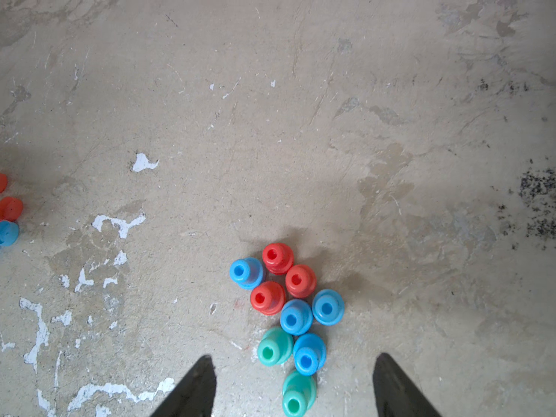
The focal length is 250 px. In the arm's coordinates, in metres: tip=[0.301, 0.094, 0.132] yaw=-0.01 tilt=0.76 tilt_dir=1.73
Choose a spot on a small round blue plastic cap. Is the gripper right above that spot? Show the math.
Small round blue plastic cap: at (5, 233)
Going straight down, the gripper lands at: (315, 335)
Error right in the image ≈ -0.336 m
Error up in the image ≈ 0.086 m
Image right, in the arm's axes = (cos(yaw), sin(yaw)) = (cos(-0.01), sin(-0.01)) = (1.000, -0.010)
Image up, in the arm's axes = (-sin(yaw), cos(yaw)) = (0.010, 1.000)
Move = error right × image right + error up × image up = -0.336 × (1.000, -0.010) + 0.086 × (0.010, 1.000) = (-0.335, 0.089) m
Goal = tip + move = (0.301, 0.094) + (-0.335, 0.089) = (-0.034, 0.183) m
Length of the move = √((-0.335)² + 0.089²) = 0.347 m
Lined up (within 0.02 m)? 0.347 ≥ 0.02, so no
